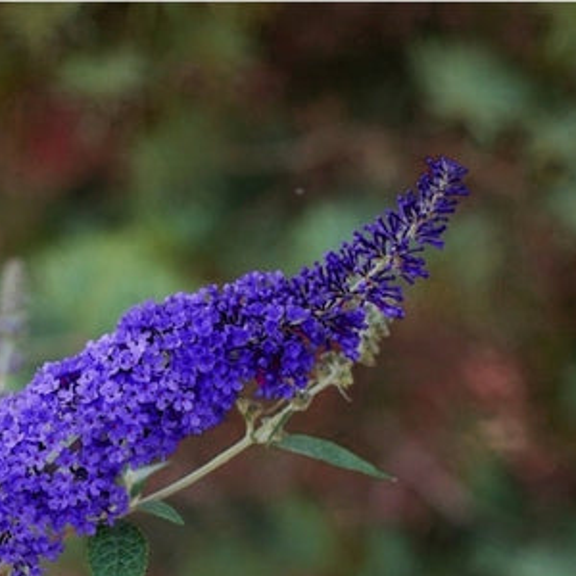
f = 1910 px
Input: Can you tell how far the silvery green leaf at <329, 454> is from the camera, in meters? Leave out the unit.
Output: 0.583
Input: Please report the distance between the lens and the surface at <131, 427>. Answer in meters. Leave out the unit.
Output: 0.553
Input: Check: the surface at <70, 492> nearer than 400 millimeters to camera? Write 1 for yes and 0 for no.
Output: 0
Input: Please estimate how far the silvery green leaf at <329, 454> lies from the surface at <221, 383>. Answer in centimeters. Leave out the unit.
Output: 5.1
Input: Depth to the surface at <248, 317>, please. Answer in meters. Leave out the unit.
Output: 0.559
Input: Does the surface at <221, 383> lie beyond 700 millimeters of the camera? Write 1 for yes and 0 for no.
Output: 0
